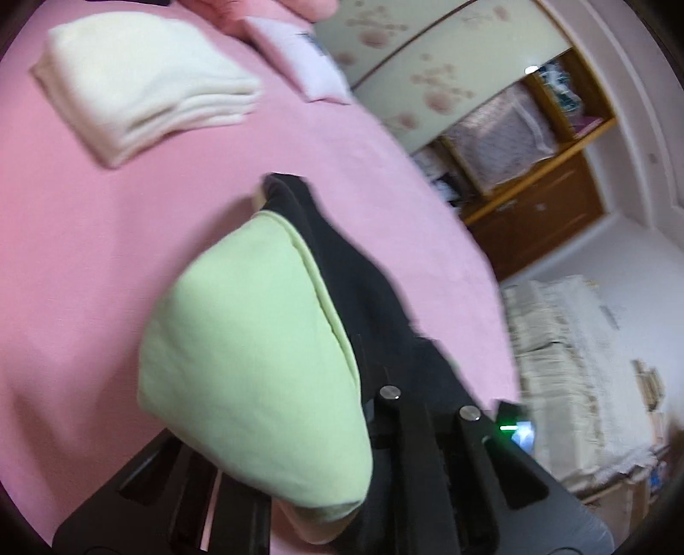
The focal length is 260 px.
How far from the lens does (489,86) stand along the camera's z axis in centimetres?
157.0

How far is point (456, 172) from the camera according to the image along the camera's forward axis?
7.797 ft

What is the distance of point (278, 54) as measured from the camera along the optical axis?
59.3 cm

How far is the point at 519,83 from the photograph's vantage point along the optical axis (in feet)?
5.142

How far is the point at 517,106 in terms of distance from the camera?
172.6 cm

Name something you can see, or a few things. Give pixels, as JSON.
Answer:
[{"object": "pink bed", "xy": [86, 257]}, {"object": "pink pillow", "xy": [300, 59]}, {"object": "lace-covered chest", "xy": [578, 362]}]

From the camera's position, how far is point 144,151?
0.217 meters
